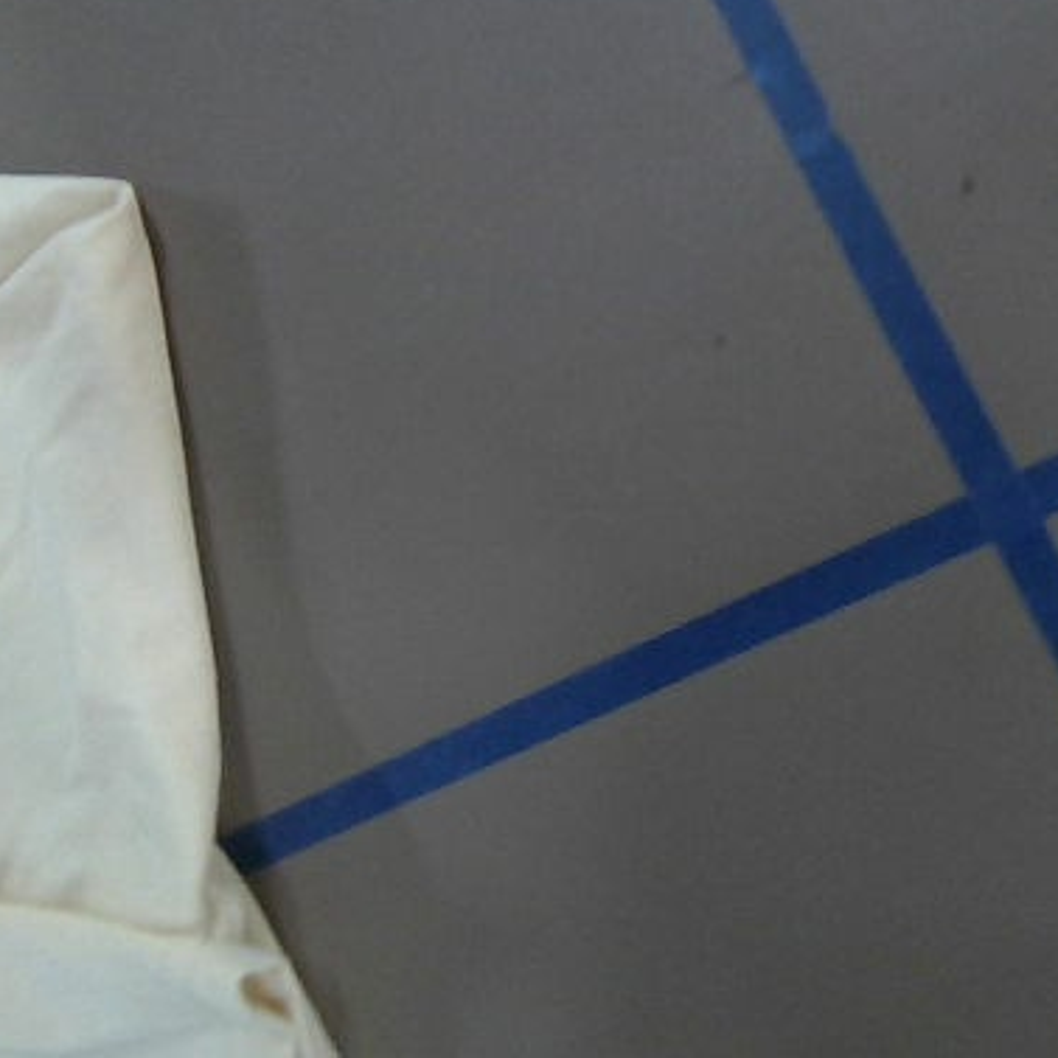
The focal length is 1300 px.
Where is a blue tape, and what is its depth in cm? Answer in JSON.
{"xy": [944, 537], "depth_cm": 24.5}
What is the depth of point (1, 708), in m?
0.279
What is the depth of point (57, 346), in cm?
27.2
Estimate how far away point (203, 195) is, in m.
0.278
